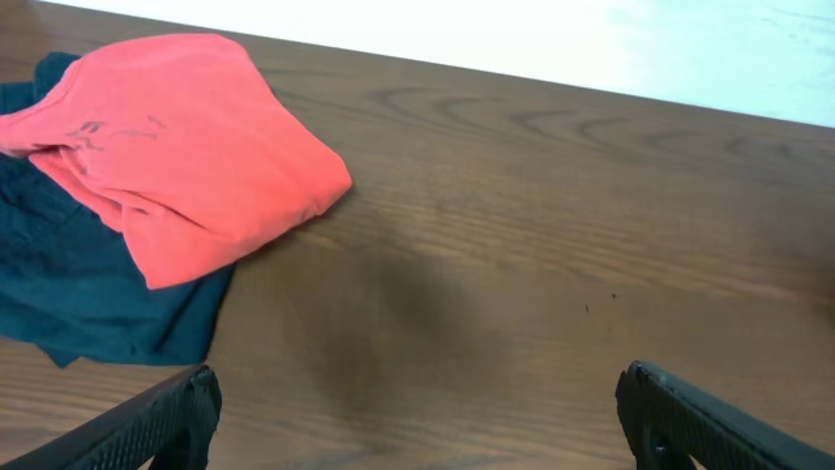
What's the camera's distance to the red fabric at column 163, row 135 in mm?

~347 mm.

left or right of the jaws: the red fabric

Left.

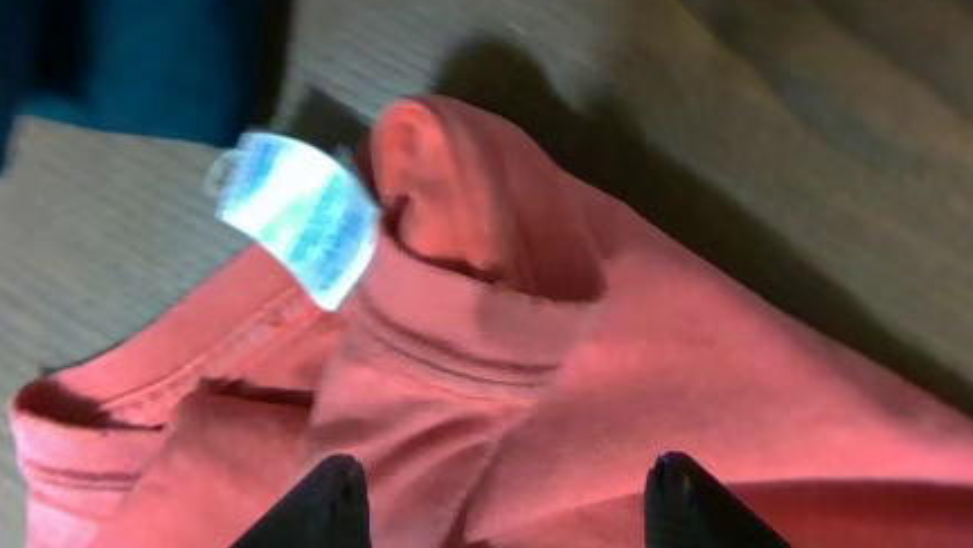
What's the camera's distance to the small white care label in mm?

~158 mm.

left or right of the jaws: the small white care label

Left.

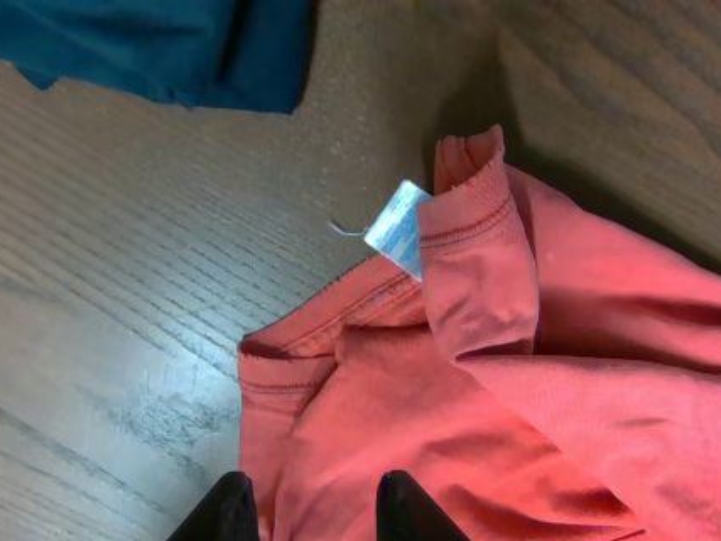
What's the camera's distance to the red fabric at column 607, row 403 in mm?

~225 mm.

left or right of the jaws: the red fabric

Right.

